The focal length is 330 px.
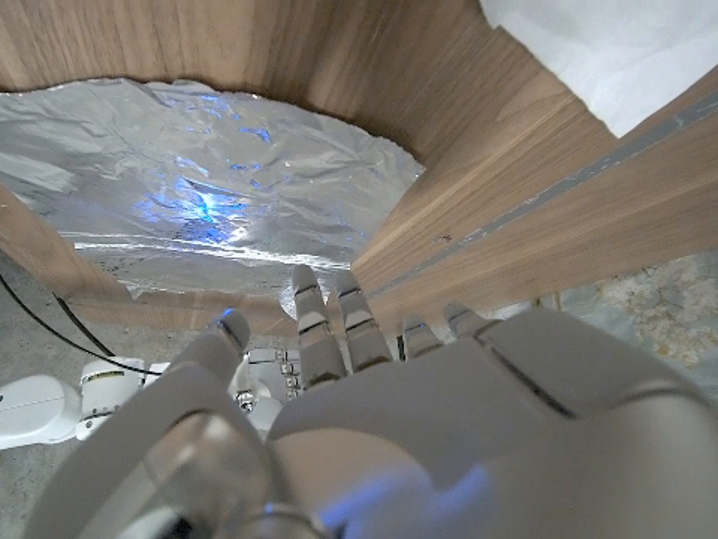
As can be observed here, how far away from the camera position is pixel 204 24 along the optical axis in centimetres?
14.9

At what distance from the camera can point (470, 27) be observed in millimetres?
164

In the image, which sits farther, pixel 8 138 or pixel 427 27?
pixel 8 138

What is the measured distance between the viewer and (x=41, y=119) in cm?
18.1

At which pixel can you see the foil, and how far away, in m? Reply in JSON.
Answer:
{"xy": [159, 165], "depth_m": 0.223}

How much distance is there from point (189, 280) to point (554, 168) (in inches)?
16.20

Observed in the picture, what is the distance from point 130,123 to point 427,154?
0.192 m

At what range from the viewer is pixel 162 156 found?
0.215 m

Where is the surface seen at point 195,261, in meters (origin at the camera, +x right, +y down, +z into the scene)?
(-0.189, -0.009, 0.367)

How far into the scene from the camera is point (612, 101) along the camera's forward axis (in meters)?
0.186

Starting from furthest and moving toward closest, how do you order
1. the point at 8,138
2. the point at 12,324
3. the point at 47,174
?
the point at 12,324, the point at 47,174, the point at 8,138

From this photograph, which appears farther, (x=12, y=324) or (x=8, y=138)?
(x=12, y=324)

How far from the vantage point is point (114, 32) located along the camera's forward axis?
147 mm

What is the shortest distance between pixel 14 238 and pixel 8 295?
464 mm

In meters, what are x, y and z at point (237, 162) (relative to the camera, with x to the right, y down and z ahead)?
(-0.085, -0.068, 0.225)

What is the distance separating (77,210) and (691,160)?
48.4 cm

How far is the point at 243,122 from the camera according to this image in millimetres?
195

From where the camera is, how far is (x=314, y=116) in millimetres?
198
